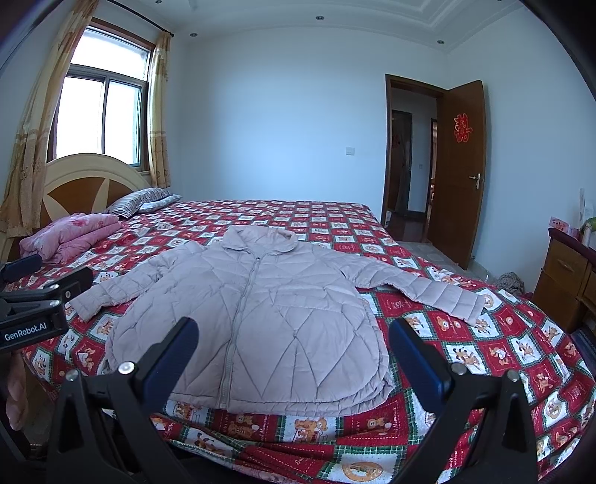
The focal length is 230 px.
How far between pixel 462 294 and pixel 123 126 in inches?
103.29

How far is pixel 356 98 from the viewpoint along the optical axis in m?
2.04

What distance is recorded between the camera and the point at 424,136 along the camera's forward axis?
337.0 centimetres

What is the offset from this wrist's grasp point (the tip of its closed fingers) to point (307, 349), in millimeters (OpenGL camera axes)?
(23, -109, -201)

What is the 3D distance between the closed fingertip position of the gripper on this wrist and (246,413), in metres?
0.25

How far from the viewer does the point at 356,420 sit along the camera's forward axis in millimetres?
257

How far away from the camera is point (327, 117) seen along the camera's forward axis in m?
2.17

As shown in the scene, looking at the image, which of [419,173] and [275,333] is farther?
[419,173]

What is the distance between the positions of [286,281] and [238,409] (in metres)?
0.32

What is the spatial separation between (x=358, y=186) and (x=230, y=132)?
1606 mm

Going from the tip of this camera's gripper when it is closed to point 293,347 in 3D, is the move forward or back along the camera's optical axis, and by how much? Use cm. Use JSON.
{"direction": "forward", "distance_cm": 20.7}

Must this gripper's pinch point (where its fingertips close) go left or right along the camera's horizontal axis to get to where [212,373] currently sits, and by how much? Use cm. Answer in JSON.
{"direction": "left", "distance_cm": 12.1}

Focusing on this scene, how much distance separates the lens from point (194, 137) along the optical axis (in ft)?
7.59

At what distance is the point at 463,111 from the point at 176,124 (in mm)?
3306

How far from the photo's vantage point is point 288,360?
0.32 m

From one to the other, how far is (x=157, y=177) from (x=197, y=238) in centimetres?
154.5

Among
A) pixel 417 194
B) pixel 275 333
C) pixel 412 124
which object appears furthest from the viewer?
pixel 417 194

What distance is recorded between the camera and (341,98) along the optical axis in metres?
2.06

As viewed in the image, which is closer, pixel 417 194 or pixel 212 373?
pixel 212 373

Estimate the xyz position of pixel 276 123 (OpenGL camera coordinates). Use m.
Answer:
(-0.164, 1.456, -2.234)

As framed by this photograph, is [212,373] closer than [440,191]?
Yes

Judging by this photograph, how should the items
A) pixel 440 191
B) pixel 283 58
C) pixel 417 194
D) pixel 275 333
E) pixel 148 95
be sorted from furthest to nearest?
pixel 417 194 > pixel 440 191 > pixel 283 58 > pixel 148 95 > pixel 275 333

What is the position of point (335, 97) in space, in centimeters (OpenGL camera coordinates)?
(48.4, 174.7, -206.0)

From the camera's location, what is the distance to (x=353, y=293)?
47.2cm

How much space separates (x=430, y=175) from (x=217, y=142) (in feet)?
12.49

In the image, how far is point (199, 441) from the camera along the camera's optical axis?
21.0 centimetres

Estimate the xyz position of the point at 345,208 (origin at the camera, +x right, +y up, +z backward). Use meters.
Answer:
(0.347, 0.299, -1.426)
